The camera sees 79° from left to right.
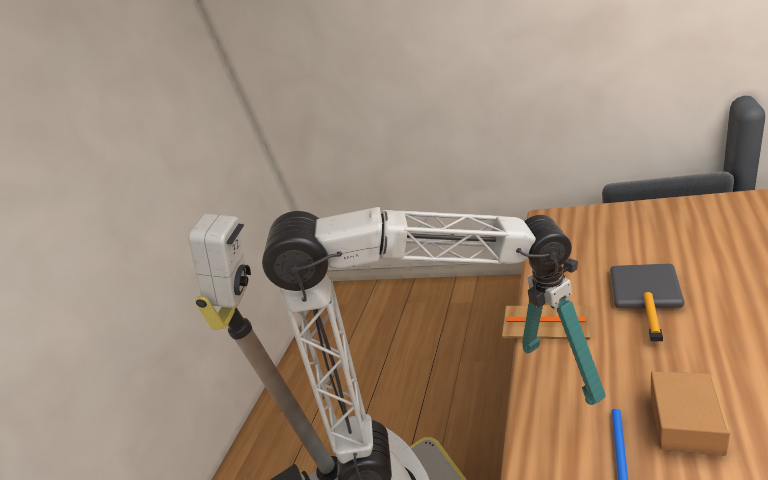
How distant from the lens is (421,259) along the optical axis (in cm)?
94.0

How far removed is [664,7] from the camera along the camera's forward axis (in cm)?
186.7

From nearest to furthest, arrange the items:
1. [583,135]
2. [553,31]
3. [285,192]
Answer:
1. [553,31]
2. [583,135]
3. [285,192]

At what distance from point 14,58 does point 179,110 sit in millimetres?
709

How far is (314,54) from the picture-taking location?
2.408 meters

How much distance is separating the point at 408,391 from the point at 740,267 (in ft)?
4.955

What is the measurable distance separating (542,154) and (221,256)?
184.3 cm

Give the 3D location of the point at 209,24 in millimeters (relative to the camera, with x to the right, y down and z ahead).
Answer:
(-925, -1143, 2477)

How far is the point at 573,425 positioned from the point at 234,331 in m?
0.903

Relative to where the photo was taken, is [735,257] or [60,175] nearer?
[735,257]

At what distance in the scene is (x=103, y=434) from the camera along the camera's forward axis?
5.927 ft

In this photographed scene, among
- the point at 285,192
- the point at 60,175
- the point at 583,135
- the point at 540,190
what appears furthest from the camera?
the point at 285,192

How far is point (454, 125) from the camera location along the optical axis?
2.418 metres

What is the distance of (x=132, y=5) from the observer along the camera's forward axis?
2.057 metres

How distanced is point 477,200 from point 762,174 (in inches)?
51.37

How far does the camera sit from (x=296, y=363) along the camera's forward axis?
278.2 cm

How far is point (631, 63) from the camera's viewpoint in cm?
201.8

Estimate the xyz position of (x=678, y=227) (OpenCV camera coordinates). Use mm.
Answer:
(1066, -45, 1691)

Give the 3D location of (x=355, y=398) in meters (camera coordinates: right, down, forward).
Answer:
(-0.069, 0.383, 1.129)

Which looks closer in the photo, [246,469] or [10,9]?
[10,9]

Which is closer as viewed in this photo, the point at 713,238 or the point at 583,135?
the point at 713,238

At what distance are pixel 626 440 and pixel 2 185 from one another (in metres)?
2.014

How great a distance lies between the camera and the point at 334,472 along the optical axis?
154.5cm
